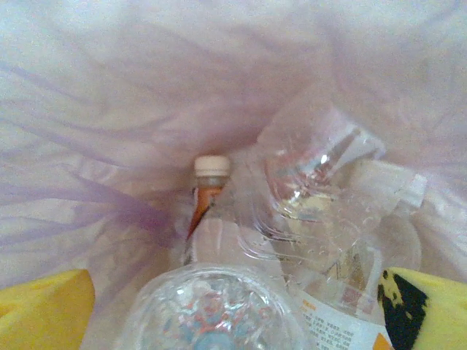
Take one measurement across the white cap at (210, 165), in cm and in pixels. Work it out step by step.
Actual size ~ 3.0 cm
Endpoints: (195, 166), (229, 165)
Size in the image = sqrt((229 - 195)**2 + (166 - 165)**2) = 34 px
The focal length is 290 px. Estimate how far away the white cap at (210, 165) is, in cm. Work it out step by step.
Distance from the camera = focal length * actual size / size in the image = 290 * 3.0 / 34 = 25.6 cm
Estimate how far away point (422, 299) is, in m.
0.07
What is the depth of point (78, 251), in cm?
16.3
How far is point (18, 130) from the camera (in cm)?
9.1
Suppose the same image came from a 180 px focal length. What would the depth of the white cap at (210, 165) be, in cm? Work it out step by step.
Distance from the camera = focal length * actual size / size in the image = 180 * 3.0 / 34 = 15.9 cm
